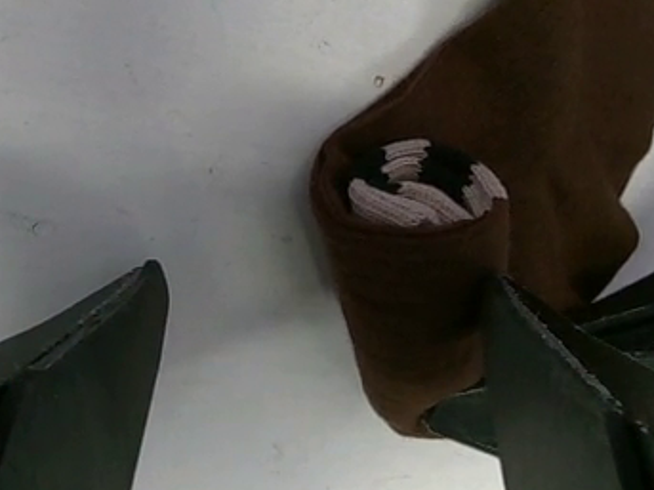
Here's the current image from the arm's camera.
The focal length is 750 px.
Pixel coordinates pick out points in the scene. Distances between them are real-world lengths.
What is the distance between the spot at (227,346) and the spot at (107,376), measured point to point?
Looks like 5.5 cm.
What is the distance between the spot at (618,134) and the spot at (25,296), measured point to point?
Looks like 15.3 cm.
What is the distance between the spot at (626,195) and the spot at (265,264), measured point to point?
Looks like 11.8 cm.
